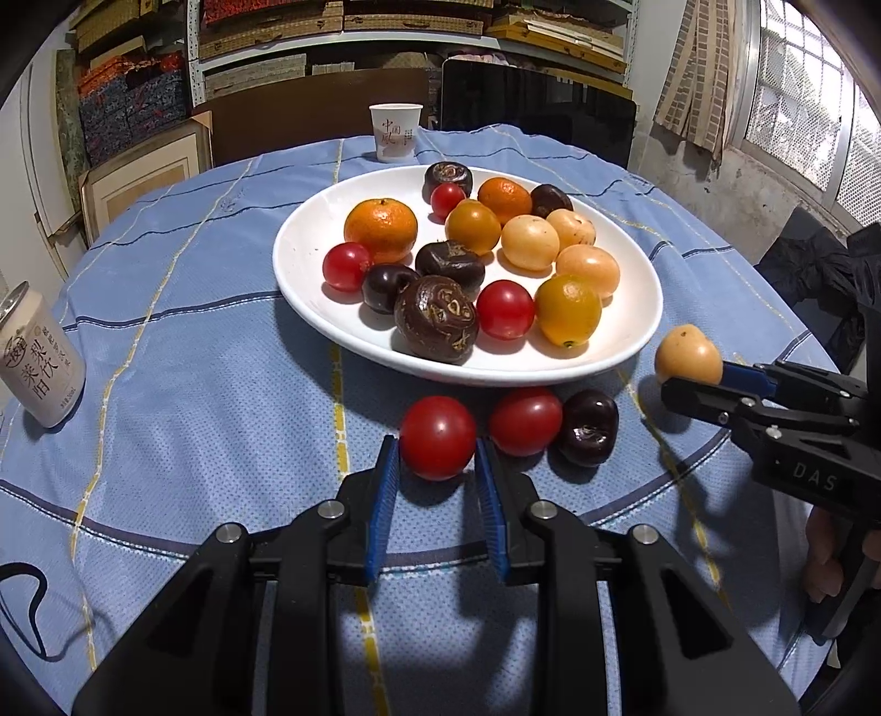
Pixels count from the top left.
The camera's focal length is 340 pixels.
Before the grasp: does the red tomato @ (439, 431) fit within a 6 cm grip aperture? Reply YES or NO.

YES

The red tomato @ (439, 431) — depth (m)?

0.113 m

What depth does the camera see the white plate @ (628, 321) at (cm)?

17.9 cm

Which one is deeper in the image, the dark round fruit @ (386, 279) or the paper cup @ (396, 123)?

The paper cup

